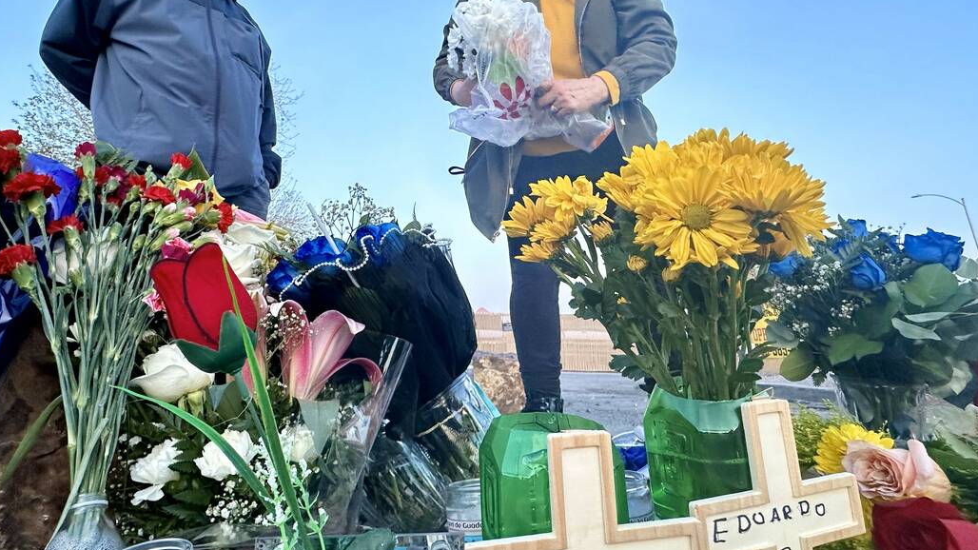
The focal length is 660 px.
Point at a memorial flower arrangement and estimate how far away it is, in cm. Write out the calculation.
Position in the image: (85, 266)
Endpoints: (74, 153), (102, 489)
Apparent span = √((102 − 74)² + (489 − 153)²) = 337 px
True span ≈ 30.9 cm
Distance from the camera = focal length × true span ÷ apparent span = 660 × 30.9 ÷ 337 = 60.5 cm
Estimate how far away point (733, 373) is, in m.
0.54
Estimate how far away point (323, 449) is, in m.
0.57
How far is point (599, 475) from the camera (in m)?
0.46
